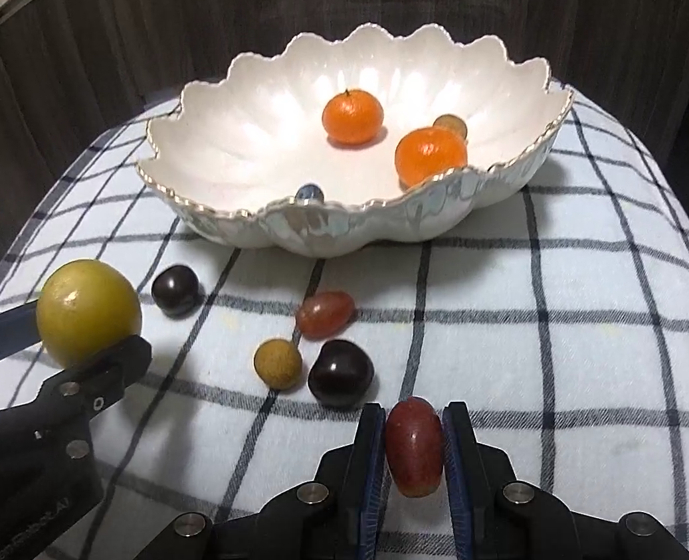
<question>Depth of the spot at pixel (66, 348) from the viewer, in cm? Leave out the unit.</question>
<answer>13.1</answer>
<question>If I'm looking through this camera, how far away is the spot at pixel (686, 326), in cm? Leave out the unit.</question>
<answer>15.4</answer>
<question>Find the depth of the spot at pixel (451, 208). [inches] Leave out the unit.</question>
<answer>6.9</answer>
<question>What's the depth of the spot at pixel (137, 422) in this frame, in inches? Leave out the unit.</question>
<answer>7.1</answer>
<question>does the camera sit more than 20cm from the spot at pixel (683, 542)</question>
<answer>no</answer>
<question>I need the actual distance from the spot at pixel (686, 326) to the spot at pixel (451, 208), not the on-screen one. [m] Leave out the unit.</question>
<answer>0.138</answer>
